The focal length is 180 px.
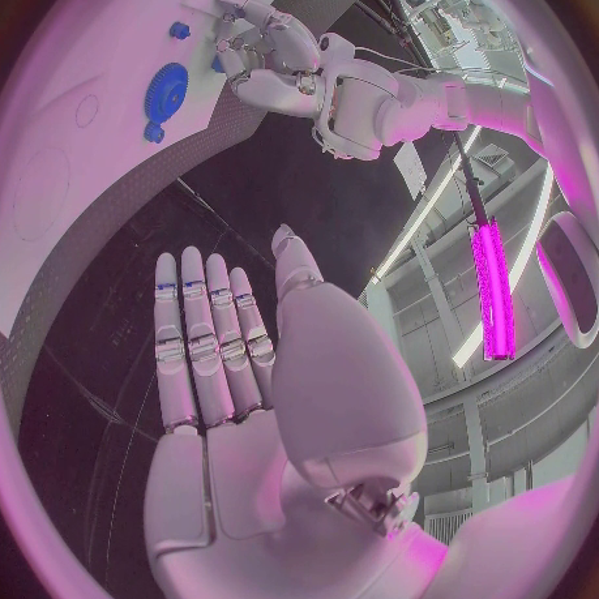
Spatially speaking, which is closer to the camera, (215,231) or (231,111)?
(231,111)

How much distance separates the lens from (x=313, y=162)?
0.841 metres

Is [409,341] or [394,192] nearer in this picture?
[394,192]

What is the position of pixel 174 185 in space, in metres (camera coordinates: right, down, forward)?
(-0.609, -0.444, 0.660)

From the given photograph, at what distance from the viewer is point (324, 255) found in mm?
1085

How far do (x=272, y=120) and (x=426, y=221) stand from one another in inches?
105.56

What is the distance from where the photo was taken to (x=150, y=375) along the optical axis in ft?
1.584

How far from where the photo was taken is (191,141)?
238 mm

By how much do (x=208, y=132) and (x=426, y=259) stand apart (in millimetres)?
2786

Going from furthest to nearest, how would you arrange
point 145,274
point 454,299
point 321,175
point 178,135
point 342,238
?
point 454,299 → point 342,238 → point 321,175 → point 145,274 → point 178,135

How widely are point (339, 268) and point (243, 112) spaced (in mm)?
925

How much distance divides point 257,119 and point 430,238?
2.981 m

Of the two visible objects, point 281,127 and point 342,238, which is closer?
point 281,127

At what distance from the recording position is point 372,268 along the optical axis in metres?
1.199

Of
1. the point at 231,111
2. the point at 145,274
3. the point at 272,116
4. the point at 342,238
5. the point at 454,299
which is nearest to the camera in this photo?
the point at 231,111

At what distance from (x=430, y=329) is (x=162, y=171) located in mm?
3052

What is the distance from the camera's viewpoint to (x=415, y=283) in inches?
99.89

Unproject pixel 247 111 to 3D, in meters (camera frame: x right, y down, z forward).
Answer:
(-0.145, -0.420, 0.372)

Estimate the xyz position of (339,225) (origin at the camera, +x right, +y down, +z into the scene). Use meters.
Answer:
(0.246, -0.363, 1.021)

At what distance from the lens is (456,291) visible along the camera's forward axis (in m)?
2.069

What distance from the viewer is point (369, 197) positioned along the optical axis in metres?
0.979

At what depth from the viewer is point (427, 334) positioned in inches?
88.70

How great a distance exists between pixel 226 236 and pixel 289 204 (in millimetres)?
364
